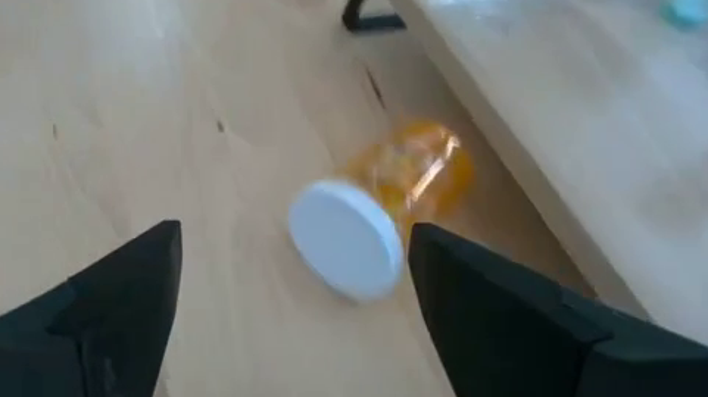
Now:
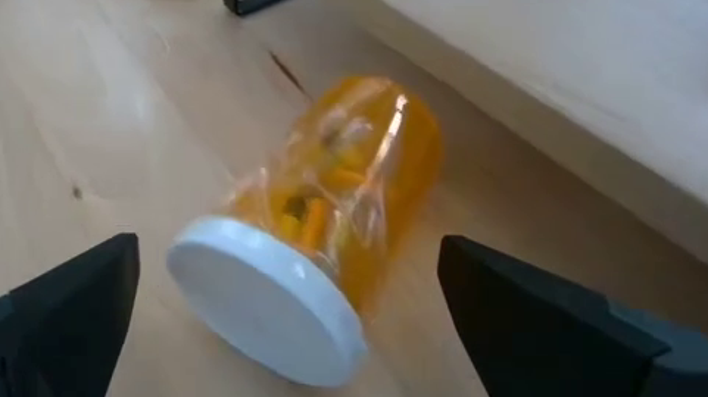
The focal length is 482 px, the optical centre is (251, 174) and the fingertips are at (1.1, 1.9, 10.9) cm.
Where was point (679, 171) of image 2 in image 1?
[604, 243]
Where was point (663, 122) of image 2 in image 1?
[603, 211]
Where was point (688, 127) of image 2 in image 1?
[615, 219]
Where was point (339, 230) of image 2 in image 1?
[407, 213]
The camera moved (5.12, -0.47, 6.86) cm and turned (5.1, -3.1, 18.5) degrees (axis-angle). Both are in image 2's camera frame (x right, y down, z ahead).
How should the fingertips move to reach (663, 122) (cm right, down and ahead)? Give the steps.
In image 1: (603, 211)
Lens distortion: small, but the shift is too small to rely on once the turn is undone
Depth by eye ≈ 10.2 cm
Right of the camera ≈ 8.9 cm
Down from the camera ≈ -1.1 cm
Offset = (right, down, depth) − fingertips = (8.9, -1.1, 10.2) − (1.1, 1.9, 10.9) = (7.8, -3.0, -0.7) cm
Would the fingertips close on that exact spot? no
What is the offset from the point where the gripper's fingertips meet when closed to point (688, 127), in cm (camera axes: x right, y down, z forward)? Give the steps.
In image 1: (615, 219)
Lens distortion: small, but the shift is too small to rely on once the turn is undone
Depth by eye ≈ 10.1 cm
Right of the camera = (x − centre x) × depth / focal length = (688 − 251) × 10.1 / 482 = 9.2 cm
Down from the camera = (y − centre y) × depth / focal length = (127 − 174) × 10.1 / 482 = -1.0 cm
Offset = (right, down, depth) − fingertips = (9.2, -1.0, 10.1) − (1.1, 1.9, 10.9) = (8.1, -2.9, -0.8) cm
Would the fingertips close on that exact spot? no
